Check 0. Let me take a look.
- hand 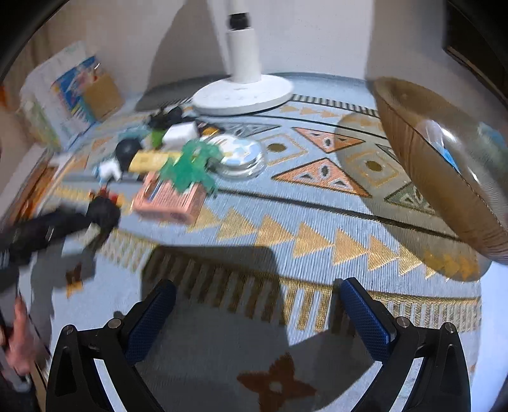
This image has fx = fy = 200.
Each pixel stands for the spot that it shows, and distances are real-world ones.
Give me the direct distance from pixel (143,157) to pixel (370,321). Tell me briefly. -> Roughly 0.212m.
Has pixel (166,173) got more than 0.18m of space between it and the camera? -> No.
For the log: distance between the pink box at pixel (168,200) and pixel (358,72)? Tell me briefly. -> About 0.371m.
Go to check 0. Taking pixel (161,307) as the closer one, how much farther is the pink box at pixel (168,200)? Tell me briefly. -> Approximately 0.045m.
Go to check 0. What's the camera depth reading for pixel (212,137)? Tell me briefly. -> Depth: 0.182m.
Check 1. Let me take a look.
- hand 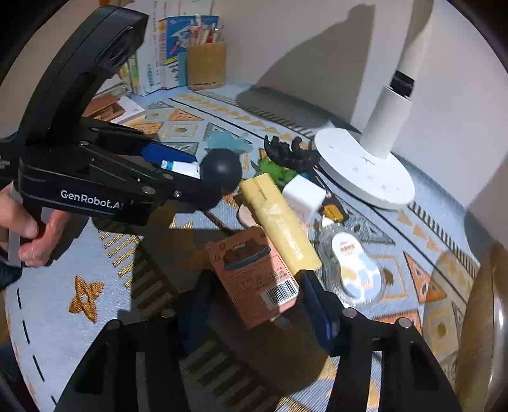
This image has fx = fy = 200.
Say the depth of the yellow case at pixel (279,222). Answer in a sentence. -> I'd say 0.129m.
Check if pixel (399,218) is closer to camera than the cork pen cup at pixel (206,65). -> Yes.
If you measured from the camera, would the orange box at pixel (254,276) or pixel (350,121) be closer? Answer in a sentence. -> The orange box at pixel (254,276) is closer to the camera.
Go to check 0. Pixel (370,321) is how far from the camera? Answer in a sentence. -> I'd estimate 0.070m.
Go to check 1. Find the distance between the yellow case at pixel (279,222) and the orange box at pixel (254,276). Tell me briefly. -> 0.040m
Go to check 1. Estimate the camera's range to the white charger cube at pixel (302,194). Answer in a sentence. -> It's 0.144m away.
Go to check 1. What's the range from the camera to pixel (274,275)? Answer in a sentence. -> I'd estimate 0.110m.
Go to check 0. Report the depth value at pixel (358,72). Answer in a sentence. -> I'd estimate 0.235m.
